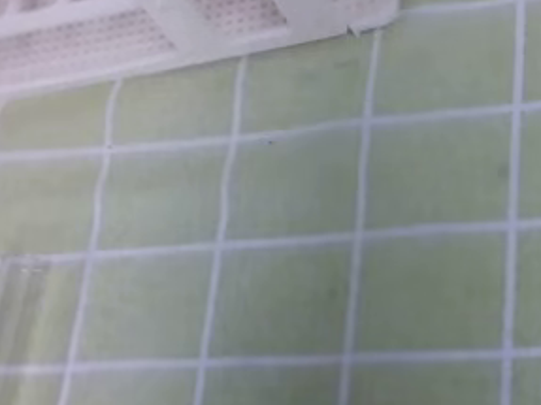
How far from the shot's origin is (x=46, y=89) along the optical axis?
1.403 feet

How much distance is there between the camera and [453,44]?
36.7 centimetres

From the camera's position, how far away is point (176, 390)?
353 mm

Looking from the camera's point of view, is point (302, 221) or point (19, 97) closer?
point (302, 221)

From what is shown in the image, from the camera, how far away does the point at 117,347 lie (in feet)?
1.208

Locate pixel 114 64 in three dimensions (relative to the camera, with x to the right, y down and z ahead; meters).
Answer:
(-0.054, -0.047, 0.413)

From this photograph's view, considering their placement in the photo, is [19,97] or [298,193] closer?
[298,193]

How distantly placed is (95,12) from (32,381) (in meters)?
0.121

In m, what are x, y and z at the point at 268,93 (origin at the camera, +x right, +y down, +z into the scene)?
(0.000, -0.036, 0.389)

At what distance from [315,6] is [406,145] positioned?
5.4 cm

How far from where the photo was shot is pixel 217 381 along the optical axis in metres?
0.348

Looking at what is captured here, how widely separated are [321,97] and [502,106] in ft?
0.203

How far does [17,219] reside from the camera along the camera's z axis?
1.339 ft

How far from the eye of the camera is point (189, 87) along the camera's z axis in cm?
40.4

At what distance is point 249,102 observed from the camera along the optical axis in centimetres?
39.0

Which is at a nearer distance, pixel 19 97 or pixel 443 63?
pixel 443 63

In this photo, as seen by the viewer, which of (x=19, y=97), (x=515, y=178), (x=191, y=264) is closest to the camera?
(x=515, y=178)

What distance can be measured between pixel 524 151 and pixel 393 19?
69mm

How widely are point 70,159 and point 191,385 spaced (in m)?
0.103

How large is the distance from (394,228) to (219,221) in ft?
0.200

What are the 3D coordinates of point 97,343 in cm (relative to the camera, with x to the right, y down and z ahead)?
(-5.6, 4.6, 37.2)

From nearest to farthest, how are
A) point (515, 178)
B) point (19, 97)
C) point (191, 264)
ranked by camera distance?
1. point (515, 178)
2. point (191, 264)
3. point (19, 97)

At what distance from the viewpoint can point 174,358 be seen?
0.358 m
